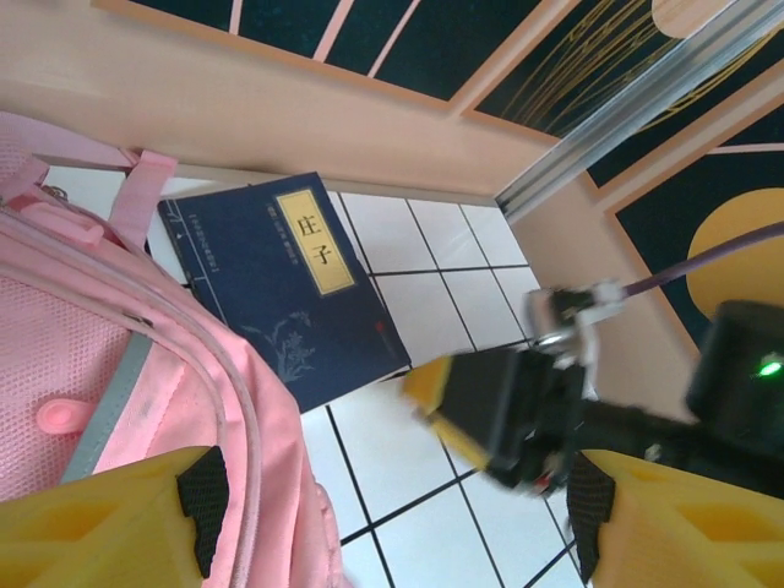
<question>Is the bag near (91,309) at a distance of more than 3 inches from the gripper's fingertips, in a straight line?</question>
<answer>yes</answer>
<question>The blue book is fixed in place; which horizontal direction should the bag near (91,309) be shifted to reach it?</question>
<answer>right</answer>
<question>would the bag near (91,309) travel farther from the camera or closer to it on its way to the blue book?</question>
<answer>farther</answer>
